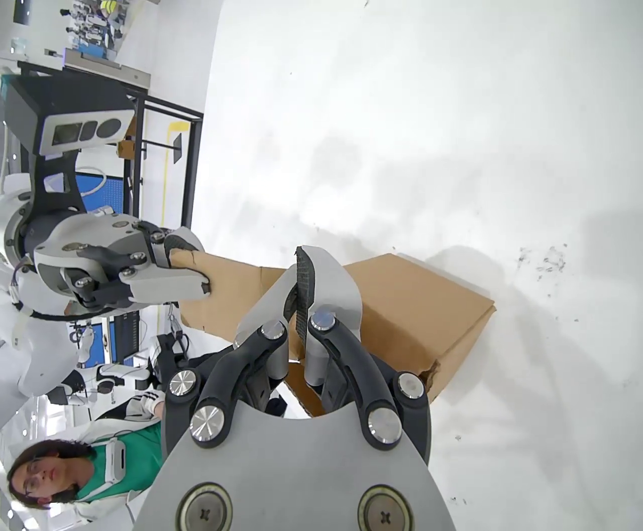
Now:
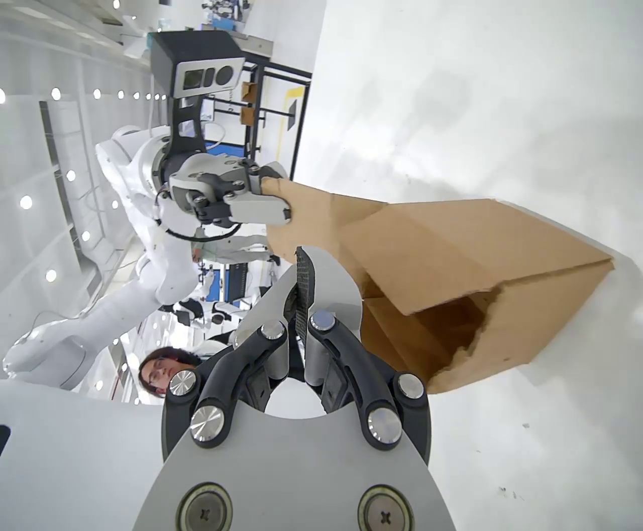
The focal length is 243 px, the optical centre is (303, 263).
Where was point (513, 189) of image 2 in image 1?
[405, 240]
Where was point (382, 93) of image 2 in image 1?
[281, 148]
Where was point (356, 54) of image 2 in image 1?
[250, 107]
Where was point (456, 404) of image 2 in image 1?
hidden
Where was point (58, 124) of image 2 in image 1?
out of view
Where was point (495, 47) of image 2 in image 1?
[377, 123]
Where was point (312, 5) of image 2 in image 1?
[194, 45]
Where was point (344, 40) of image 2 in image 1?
[237, 92]
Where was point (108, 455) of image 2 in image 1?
out of view
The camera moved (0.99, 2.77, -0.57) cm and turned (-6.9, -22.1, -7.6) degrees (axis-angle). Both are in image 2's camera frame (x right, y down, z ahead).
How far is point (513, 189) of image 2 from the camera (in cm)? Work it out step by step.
Same point in image 1: (405, 240)
Lens distortion: too large to triangulate
Depth ≈ 15.1 cm
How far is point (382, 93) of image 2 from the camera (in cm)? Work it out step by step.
Same point in image 1: (281, 148)
Lens distortion: too large to triangulate
Depth ≈ 28.0 cm
